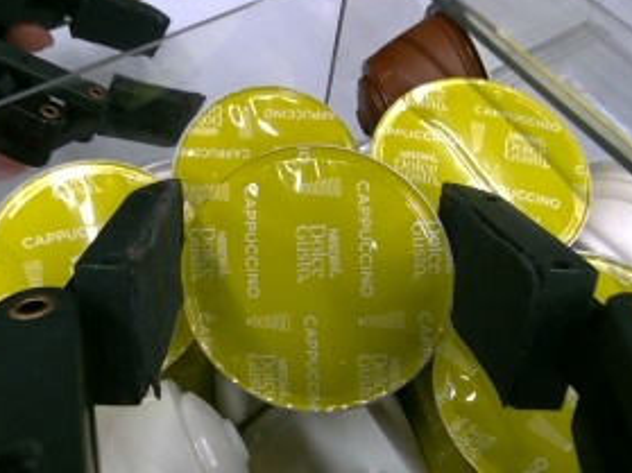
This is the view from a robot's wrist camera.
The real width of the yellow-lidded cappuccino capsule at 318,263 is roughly 4.5 centimetres.
